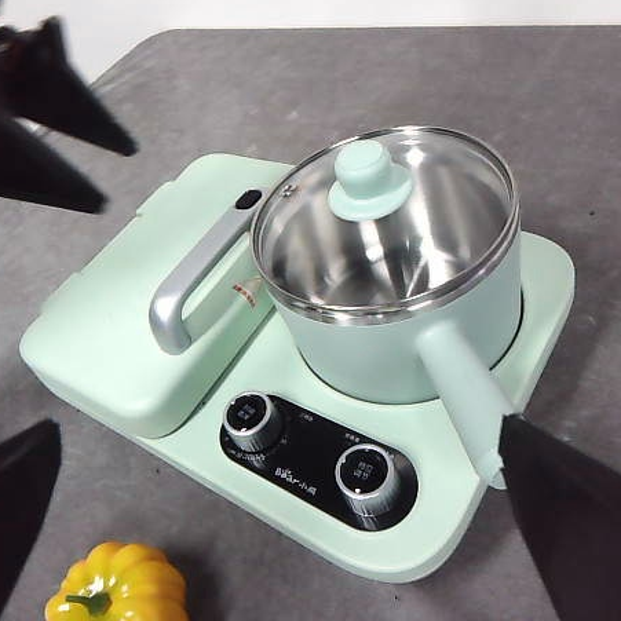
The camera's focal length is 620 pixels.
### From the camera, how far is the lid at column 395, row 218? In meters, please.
Roughly 0.347m.

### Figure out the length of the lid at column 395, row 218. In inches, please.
Roughly 6.0in.

